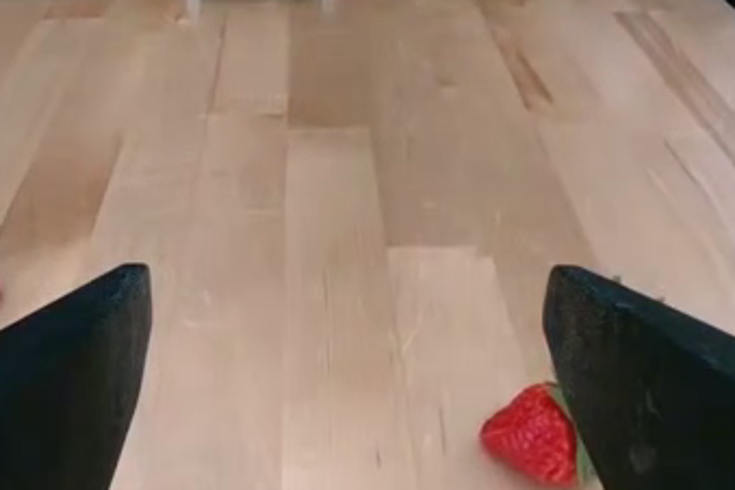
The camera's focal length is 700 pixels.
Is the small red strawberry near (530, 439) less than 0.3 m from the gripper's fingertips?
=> yes
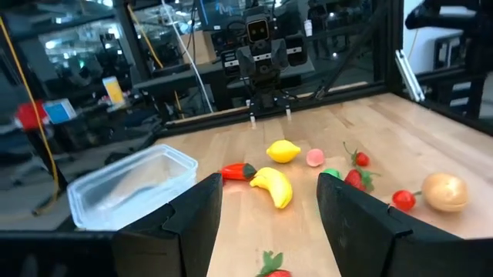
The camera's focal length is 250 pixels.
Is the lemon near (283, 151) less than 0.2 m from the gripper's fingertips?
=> no
